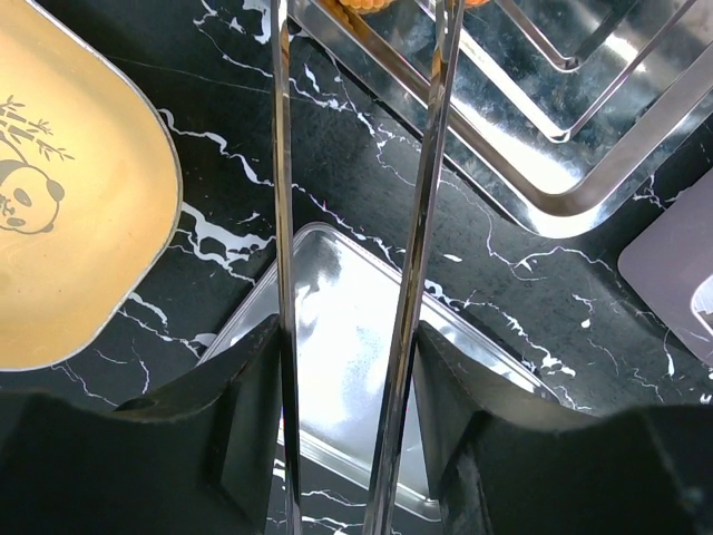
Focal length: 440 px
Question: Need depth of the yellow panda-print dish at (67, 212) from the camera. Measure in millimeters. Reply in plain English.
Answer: The distance between the lens and the yellow panda-print dish at (67, 212) is 197 millimeters.

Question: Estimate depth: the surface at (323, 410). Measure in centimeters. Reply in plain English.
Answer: From the lens, the surface at (323, 410) is about 25.4 centimeters away.

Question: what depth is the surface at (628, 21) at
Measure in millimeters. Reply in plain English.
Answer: The surface at (628, 21) lies at roughly 195 millimeters from the camera.

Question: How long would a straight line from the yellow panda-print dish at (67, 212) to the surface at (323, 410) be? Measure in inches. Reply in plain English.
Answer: The surface at (323, 410) lies at a distance from the yellow panda-print dish at (67, 212) of about 6.6 inches.

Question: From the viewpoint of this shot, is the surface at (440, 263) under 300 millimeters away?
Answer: Yes.

